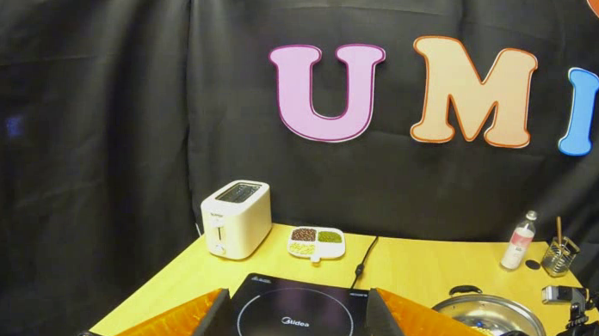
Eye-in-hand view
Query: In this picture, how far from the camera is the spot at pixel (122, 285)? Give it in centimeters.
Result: 63 cm, roughly.
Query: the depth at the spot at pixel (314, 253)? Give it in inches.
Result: 26 in, roughly.
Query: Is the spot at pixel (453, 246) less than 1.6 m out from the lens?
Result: yes
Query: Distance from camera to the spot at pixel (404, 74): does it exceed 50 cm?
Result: yes
